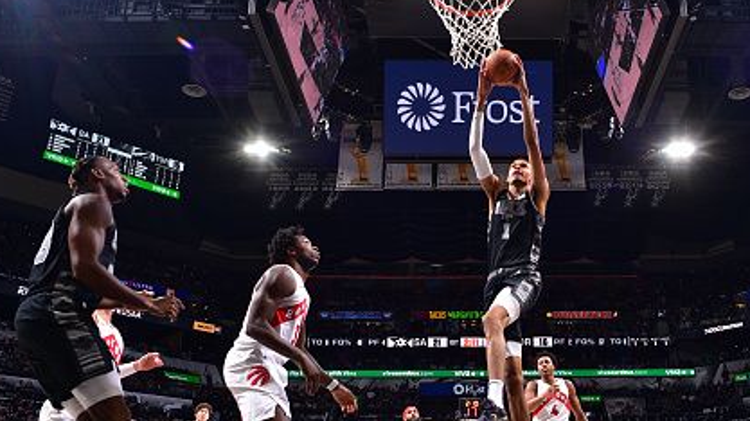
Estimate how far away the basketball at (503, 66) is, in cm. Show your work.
Edges: (482, 67), (521, 67)
Actual size ~ 27.2 cm
Size in pixels = 521 - 482 = 39 px
Focal length ~ 770 px
Depth = focal length * actual size / size in pixels = 770 * 27.2 / 39 = 537.0 cm
